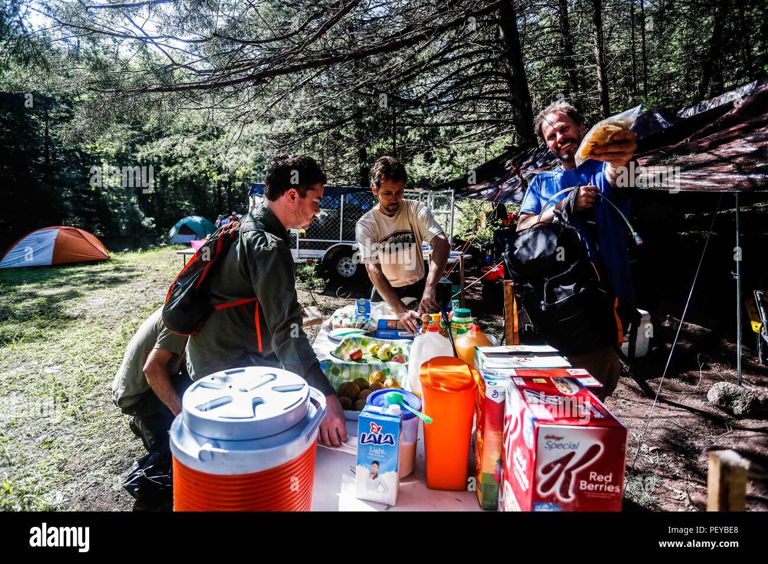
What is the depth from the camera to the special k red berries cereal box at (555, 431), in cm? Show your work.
Edges: (562, 369), (562, 511)
Actual size across the view ≈ 30.5 cm
Size in pixels = 511 - 369 = 142 px
Focal length ≈ 420 px
Depth = focal length × actual size / size in pixels = 420 × 30.5 / 142 = 90.2 cm
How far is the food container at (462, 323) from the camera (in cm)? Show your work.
Edges: (454, 308), (454, 339)
Actual size across the view ≈ 15.2 cm
Size in pixels = 339 - 308 = 31 px
Depth = focal length × actual size / size in pixels = 420 × 15.2 / 31 = 205.9 cm
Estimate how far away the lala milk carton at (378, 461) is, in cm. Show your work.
Edges: (380, 407), (377, 503)
Actual size across the view ≈ 27.8 cm
Size in pixels = √((380 - 377)² + (503 - 407)²) = 96 px
Depth = focal length × actual size / size in pixels = 420 × 27.8 / 96 = 121.6 cm
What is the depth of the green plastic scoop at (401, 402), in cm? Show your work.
Edges: (384, 395), (432, 419)
Actual size across the view ≈ 17.3 cm
Size in pixels = √((432 - 384)² + (419 - 395)²) = 54 px
Depth = focal length × actual size / size in pixels = 420 × 17.3 / 54 = 134.6 cm
